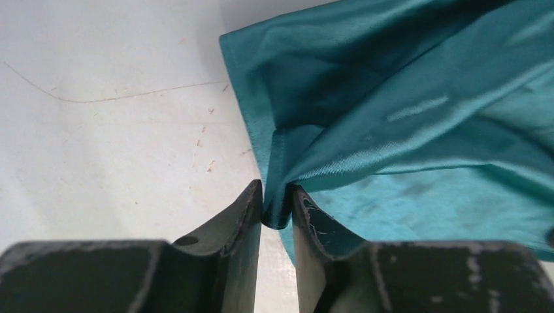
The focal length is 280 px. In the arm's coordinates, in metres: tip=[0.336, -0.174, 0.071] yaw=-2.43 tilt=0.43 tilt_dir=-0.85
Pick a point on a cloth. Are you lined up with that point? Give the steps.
Cloth: pixel (395, 89)
Where the gripper would land: (275, 191)
Error right in the picture ≈ 0.069 m
Error up in the picture ≈ 0.046 m
Picture right, in the arm's axes = (cos(yaw), sin(yaw)) = (cos(-2.43), sin(-2.43)) = (-0.757, -0.653)
Picture up, in the arm's axes = (-sin(yaw), cos(yaw)) = (0.653, -0.757)
Move = error right × picture right + error up × picture up = 0.069 × (-0.757, -0.653) + 0.046 × (0.653, -0.757) = (-0.022, -0.080) m
Target = tip + move = (0.336, -0.174) + (-0.022, -0.080) = (0.314, -0.254) m
Distance to move = √((-0.022)² + (-0.080)²) = 0.083 m
Lined up (within 0.02 m)? 0.083 ≥ 0.02, so no
